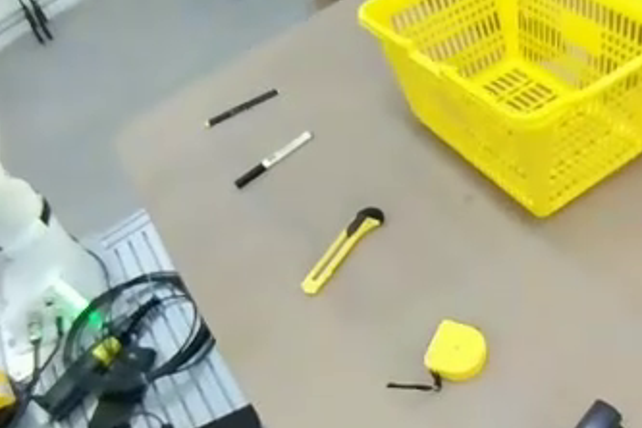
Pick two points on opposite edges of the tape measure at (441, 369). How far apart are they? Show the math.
True span: about 8.4 cm
Opposite edges: (423, 391), (475, 329)
Span in the image = sqrt((475 - 423)^2 + (391 - 329)^2) = 81 px
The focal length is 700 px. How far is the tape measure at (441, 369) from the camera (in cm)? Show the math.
Distance = focal length * true span / span in the image = 700 * 8.4 / 81 = 72.6 cm
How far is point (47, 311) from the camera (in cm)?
105.6
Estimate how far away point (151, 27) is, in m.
3.473
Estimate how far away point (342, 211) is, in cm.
91.4
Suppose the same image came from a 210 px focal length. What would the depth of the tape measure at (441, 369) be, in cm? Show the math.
Distance = focal length * true span / span in the image = 210 * 8.4 / 81 = 21.8 cm
